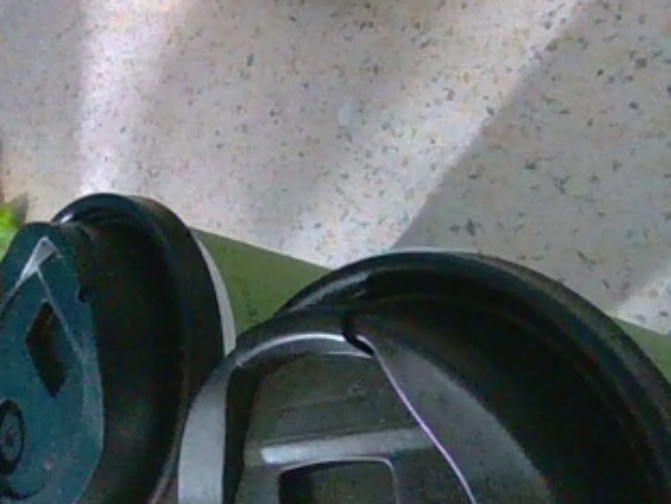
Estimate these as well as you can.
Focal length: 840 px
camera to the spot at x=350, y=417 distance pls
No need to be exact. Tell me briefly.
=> That's 118 mm.
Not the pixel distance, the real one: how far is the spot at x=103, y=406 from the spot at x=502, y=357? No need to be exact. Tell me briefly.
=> Best guess: 92 mm.
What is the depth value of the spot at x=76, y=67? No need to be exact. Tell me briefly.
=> Estimated at 454 mm.
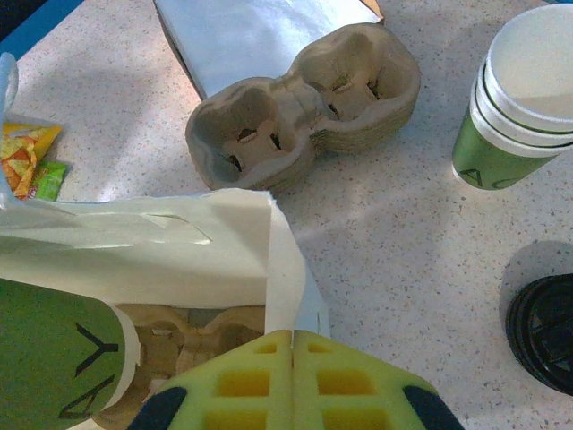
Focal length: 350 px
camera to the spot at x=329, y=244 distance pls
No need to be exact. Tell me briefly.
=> That's 349 mm.
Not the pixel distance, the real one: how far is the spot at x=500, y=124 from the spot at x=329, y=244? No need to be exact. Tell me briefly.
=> Best guess: 178 mm.
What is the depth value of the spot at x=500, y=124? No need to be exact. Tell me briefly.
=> Estimated at 233 mm.
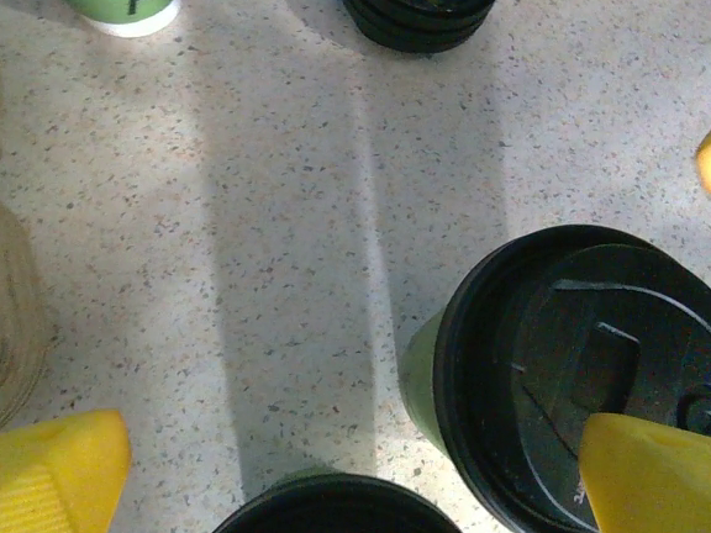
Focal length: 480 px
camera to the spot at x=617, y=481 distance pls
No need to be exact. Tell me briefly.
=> That's 82 mm.
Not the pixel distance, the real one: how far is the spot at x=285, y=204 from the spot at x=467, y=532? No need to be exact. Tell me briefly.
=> Best guess: 182 mm.
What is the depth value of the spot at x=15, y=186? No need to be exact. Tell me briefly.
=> Estimated at 235 mm.
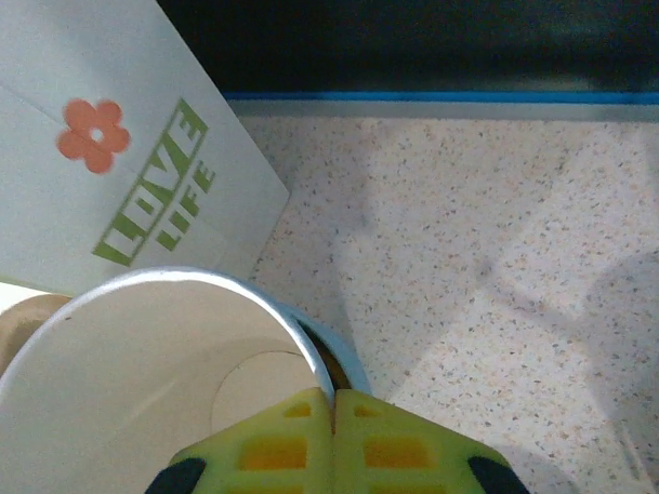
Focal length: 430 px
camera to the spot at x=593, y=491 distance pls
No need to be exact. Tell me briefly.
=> That's 224 mm.
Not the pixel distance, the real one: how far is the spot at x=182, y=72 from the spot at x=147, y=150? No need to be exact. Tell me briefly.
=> Best guess: 35 mm.
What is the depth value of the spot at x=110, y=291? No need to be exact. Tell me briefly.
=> Estimated at 103 mm.
